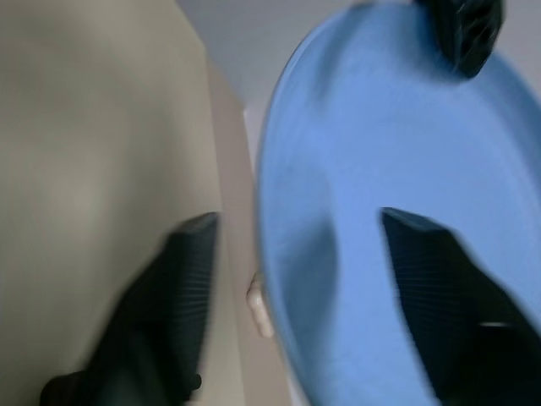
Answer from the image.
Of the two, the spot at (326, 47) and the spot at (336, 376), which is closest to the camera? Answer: The spot at (336, 376)
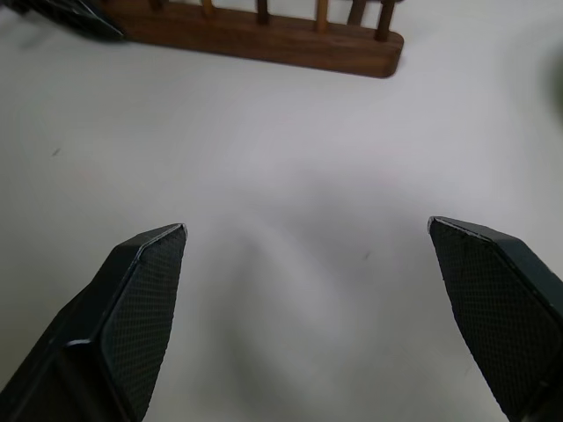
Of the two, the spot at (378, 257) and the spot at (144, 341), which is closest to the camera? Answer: The spot at (144, 341)
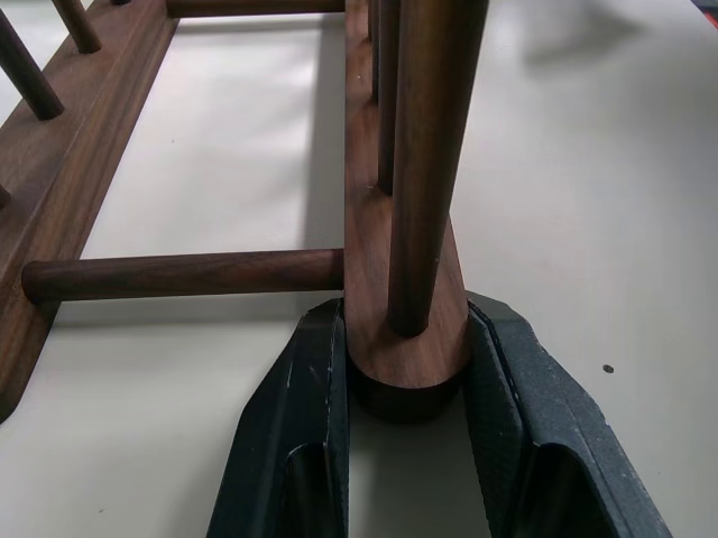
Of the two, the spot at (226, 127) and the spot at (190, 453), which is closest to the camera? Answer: The spot at (190, 453)
